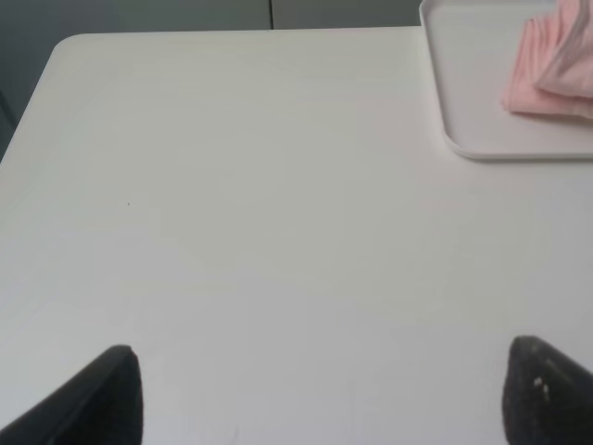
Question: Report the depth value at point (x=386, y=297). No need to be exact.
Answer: 0.43 metres

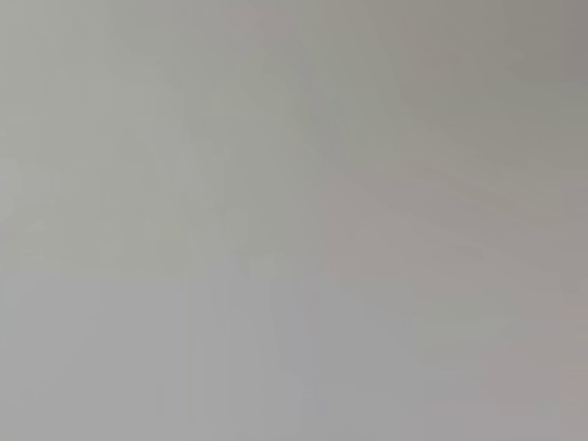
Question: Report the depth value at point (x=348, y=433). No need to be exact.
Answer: 0.24 metres

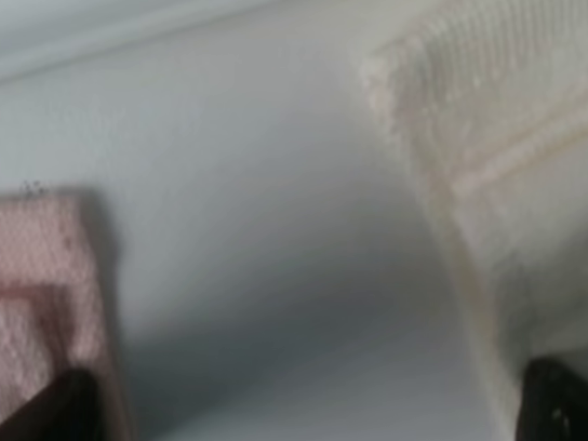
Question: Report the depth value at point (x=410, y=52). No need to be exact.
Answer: 0.10 metres

